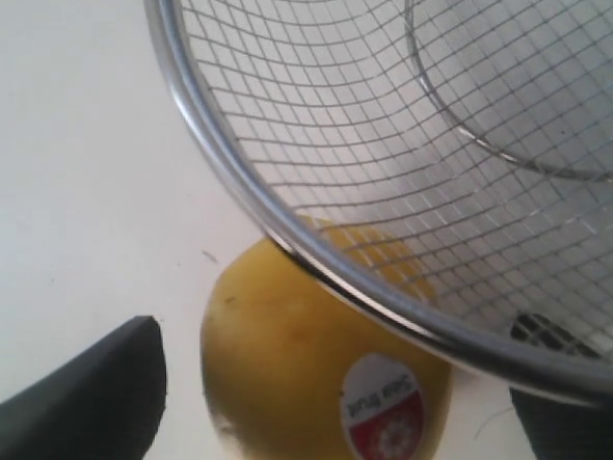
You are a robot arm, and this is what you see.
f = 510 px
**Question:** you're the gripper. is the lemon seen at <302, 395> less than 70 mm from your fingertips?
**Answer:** yes

